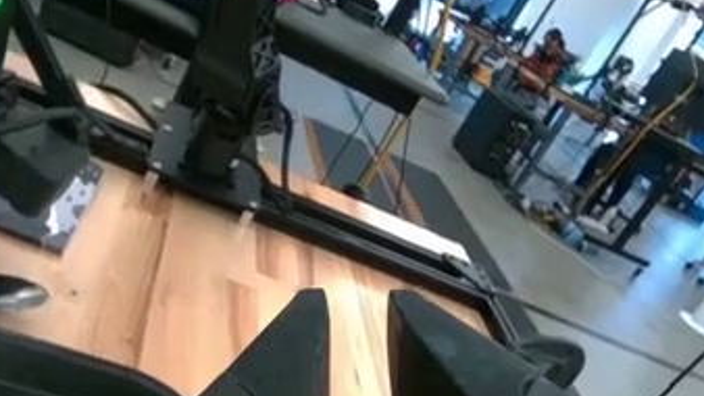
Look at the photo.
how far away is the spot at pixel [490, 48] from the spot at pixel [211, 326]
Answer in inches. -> Around 205.2 inches
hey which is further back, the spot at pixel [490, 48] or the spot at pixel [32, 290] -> The spot at pixel [490, 48]
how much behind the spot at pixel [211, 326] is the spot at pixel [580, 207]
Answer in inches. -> Around 163.6 inches
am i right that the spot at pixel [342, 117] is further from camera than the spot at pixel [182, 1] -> Yep
